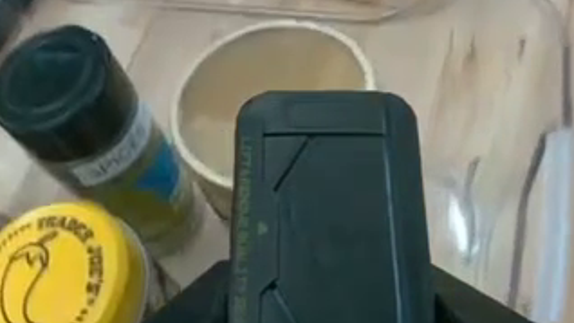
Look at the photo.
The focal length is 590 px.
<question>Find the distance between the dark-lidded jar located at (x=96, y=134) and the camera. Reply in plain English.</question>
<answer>19.6 centimeters or so.</answer>
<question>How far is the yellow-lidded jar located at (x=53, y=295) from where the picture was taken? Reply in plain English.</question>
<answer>Close to 14.5 centimeters.</answer>
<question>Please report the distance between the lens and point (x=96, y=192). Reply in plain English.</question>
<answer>The camera is 21.6 centimeters from point (x=96, y=192).</answer>
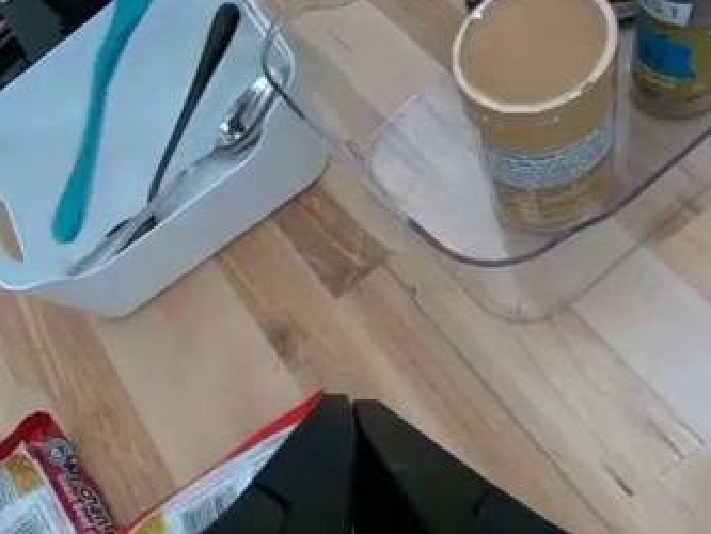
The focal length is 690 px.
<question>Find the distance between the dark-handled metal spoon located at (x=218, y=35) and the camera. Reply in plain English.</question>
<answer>42.6 centimeters or so.</answer>
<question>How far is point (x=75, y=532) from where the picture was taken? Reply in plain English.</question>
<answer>Close to 34.0 centimeters.</answer>
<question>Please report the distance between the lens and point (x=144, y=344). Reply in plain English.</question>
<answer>The camera is 40.6 centimeters from point (x=144, y=344).</answer>
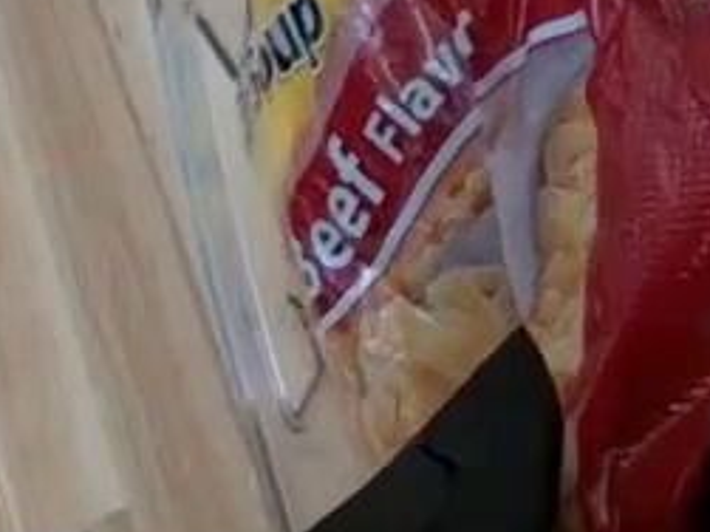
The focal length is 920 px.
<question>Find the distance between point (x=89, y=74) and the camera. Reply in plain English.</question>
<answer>28.4 centimeters or so.</answer>
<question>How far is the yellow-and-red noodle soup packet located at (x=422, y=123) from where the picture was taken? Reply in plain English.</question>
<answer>Close to 9.8 centimeters.</answer>
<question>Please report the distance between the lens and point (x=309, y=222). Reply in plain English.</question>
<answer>The camera is 11.5 centimeters from point (x=309, y=222).</answer>
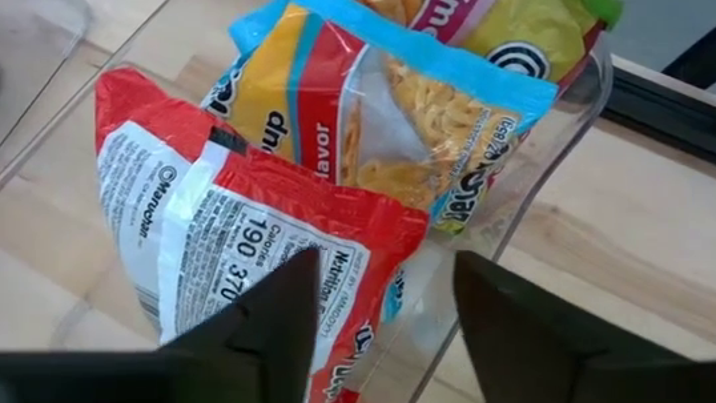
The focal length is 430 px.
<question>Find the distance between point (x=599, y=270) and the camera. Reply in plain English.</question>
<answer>23.1 centimeters or so.</answer>
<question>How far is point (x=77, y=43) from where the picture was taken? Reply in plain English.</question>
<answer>Close to 27.1 centimeters.</answer>
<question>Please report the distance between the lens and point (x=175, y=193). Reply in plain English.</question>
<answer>The camera is 12.6 centimeters from point (x=175, y=193).</answer>
